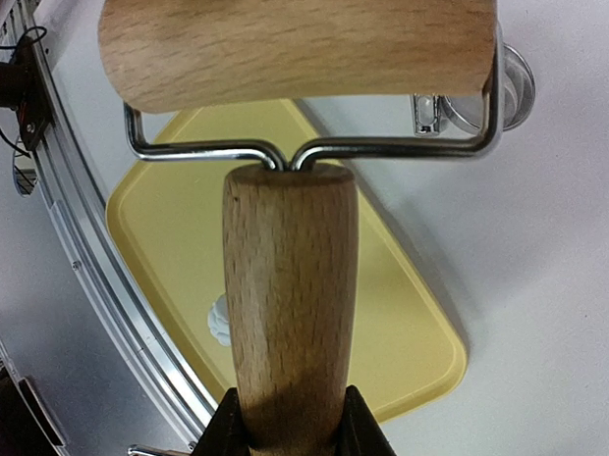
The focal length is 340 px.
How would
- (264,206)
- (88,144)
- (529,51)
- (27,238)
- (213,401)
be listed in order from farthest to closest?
(27,238), (88,144), (213,401), (529,51), (264,206)

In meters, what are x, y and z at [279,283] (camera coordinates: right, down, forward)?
(-0.005, 0.010, 0.062)

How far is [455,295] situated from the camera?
222mm

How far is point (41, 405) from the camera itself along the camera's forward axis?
430 mm

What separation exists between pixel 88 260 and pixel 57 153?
5.50 inches

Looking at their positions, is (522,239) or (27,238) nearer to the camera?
(522,239)

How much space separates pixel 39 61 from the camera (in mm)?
333

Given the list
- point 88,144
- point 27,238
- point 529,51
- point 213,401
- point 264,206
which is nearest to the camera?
point 264,206

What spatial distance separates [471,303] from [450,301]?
16mm

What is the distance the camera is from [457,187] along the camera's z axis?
213mm

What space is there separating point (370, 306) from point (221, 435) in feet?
0.61

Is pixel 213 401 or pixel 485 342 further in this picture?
pixel 213 401

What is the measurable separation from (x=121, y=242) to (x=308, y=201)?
12.12 inches

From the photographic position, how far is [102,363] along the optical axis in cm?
34.2

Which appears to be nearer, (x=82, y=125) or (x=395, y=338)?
(x=395, y=338)

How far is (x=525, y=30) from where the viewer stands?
7.08 inches

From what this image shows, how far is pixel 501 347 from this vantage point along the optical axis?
0.702ft

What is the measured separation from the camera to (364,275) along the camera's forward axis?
24.0 centimetres

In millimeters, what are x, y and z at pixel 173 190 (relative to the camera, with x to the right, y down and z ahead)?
(-116, -33, 284)

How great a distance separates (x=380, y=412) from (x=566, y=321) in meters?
0.17

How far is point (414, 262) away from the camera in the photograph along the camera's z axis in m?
0.23

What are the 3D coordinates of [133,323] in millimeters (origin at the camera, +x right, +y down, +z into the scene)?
(-178, 99, 312)

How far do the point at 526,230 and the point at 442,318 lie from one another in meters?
0.09
